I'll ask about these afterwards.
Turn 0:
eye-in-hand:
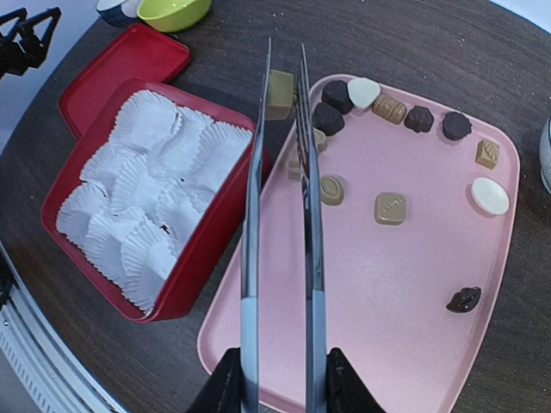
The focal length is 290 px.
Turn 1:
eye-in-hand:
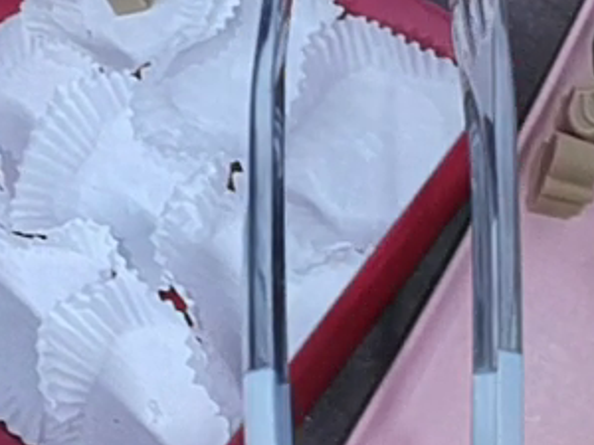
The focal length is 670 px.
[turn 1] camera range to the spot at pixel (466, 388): 20.3 cm.
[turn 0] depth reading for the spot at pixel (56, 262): 28.3 cm.
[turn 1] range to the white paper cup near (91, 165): 23.4 cm.
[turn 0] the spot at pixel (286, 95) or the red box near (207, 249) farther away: The red box near (207, 249).
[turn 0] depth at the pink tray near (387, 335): 20.7 cm.
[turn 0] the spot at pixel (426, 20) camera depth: 29.5 cm.
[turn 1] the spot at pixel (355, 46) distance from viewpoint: 22.4 cm.
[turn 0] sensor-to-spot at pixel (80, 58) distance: 39.9 cm.
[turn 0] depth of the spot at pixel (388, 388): 19.3 cm.
